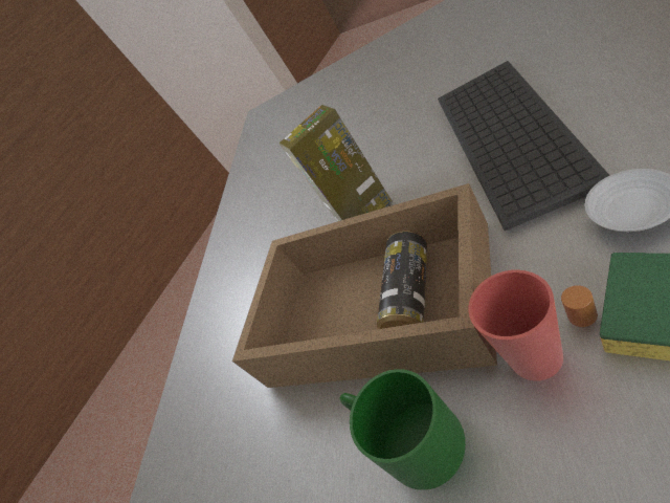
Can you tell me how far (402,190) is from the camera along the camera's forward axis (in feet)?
2.41

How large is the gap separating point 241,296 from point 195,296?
12.5 centimetres

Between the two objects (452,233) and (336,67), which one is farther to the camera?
(336,67)

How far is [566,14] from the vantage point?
0.81 meters

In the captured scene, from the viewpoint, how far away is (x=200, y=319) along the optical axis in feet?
2.62

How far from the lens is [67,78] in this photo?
2.42m

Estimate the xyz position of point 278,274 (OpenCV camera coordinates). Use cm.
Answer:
(-8.1, 3.3, 66.9)

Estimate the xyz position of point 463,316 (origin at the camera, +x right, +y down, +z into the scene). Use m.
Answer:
(0.122, 0.062, 0.439)

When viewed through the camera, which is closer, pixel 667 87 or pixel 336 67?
pixel 667 87

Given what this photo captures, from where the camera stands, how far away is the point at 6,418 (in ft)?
7.30

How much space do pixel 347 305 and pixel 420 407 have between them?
0.19m

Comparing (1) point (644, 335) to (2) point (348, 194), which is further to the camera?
(2) point (348, 194)

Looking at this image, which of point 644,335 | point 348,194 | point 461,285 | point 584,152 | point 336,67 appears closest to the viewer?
point 644,335

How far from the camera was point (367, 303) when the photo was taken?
615 millimetres

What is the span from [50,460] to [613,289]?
2757mm

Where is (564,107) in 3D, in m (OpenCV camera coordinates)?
(0.330, -0.206, 0.663)

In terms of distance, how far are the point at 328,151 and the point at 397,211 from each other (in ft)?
0.44

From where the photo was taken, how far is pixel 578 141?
1.931 ft

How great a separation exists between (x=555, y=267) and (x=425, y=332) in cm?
17.6

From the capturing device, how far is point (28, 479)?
7.543 feet

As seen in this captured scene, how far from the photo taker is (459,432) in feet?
1.41

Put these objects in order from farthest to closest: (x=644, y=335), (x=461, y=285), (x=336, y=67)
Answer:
(x=336, y=67) > (x=461, y=285) > (x=644, y=335)

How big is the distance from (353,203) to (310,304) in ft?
0.53
